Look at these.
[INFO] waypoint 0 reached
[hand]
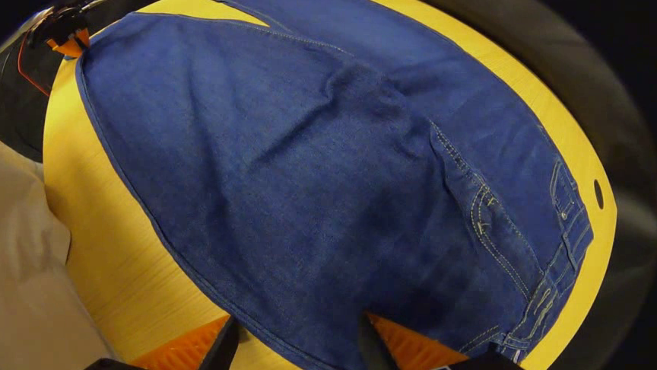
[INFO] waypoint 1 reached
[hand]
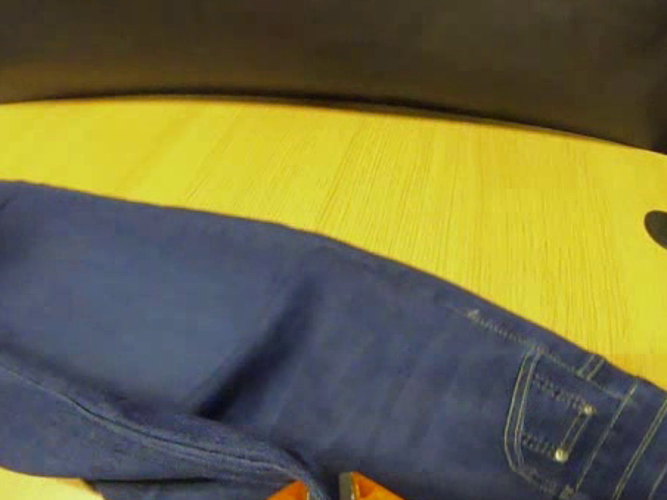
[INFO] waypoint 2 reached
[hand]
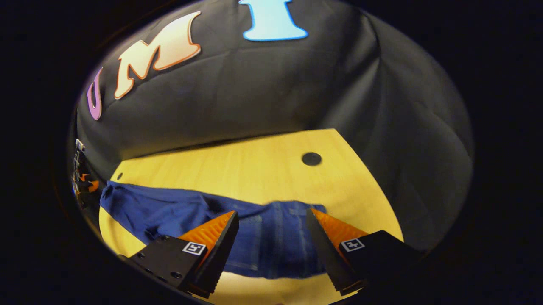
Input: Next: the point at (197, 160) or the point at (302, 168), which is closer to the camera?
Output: The point at (302, 168)
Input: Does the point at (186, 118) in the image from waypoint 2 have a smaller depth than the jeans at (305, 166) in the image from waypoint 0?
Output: No
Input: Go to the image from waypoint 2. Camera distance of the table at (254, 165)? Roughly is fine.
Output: 13 inches
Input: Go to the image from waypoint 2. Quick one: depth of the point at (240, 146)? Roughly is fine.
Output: 16 inches
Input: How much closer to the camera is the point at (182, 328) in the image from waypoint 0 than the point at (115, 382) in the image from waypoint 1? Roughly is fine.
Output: 5 inches
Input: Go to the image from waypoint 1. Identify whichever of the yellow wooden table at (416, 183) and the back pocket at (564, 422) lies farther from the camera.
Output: The yellow wooden table
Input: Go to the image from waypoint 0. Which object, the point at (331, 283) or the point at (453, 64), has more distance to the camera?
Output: The point at (453, 64)
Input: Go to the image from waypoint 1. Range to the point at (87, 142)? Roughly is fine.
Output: 19 inches
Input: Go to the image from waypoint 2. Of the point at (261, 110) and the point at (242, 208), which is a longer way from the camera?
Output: The point at (261, 110)
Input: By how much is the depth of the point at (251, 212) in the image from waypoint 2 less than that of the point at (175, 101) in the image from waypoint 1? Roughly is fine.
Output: 12 inches
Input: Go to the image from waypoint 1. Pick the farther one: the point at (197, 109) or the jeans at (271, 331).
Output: The point at (197, 109)
